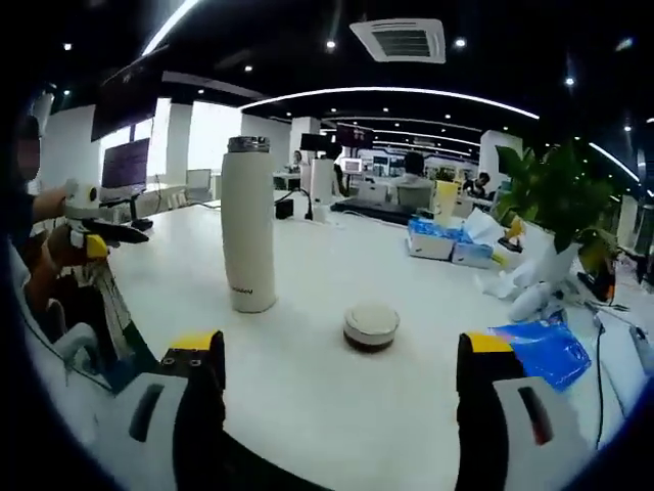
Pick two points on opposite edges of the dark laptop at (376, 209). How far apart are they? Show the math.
Actual span ≈ 30.8 cm
Edge pixels: (335, 202), (411, 216)
Span in pixels = √((411 − 335)² + (216 − 202)²) = 77 px
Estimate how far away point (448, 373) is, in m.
0.18
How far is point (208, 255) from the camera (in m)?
0.40
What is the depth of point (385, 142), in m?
5.39
